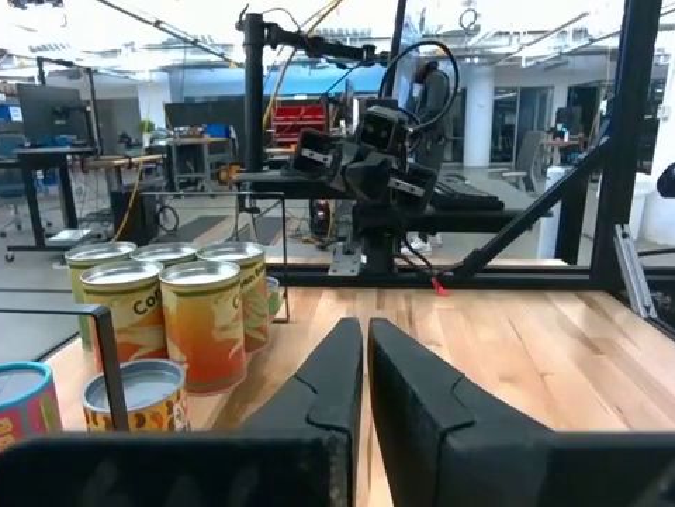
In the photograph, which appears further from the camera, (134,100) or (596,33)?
(134,100)

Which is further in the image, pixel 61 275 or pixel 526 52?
pixel 526 52

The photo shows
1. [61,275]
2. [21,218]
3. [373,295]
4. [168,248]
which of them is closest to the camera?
[168,248]

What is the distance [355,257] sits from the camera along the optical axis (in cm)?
86.0

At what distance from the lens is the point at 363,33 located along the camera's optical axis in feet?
14.877

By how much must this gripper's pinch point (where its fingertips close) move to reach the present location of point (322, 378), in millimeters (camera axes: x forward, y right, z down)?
(-37, -9, 0)

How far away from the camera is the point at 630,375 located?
1.595ft

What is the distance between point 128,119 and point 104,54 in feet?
2.414

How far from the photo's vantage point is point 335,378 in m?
0.073

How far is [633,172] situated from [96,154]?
197.56 inches

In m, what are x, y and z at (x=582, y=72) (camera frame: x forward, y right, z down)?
(4.599, 2.441, -1.799)

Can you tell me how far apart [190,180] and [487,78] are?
3.347 m

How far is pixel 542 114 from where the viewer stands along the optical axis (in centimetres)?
471.5

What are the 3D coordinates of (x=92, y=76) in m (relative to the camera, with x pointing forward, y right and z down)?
(4.650, -2.559, -1.838)

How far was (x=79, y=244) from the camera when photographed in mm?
4263

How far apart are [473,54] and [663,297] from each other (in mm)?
4453

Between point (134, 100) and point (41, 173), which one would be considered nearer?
point (41, 173)

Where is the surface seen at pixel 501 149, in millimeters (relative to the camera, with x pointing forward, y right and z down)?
(4823, 1710, -1080)

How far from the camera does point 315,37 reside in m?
1.256

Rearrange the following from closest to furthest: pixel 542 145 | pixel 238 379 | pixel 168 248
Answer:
pixel 238 379, pixel 168 248, pixel 542 145

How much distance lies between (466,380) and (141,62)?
581.7 cm

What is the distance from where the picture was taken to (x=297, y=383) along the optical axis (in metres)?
0.071

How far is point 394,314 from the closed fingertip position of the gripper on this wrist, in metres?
0.554

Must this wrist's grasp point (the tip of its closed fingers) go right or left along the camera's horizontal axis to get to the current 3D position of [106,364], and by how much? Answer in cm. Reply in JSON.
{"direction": "left", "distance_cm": 11.6}

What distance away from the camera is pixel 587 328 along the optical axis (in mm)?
601

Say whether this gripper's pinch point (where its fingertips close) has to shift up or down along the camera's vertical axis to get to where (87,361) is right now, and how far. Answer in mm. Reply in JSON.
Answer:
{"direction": "down", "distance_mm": 84}

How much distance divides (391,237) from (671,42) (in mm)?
4126
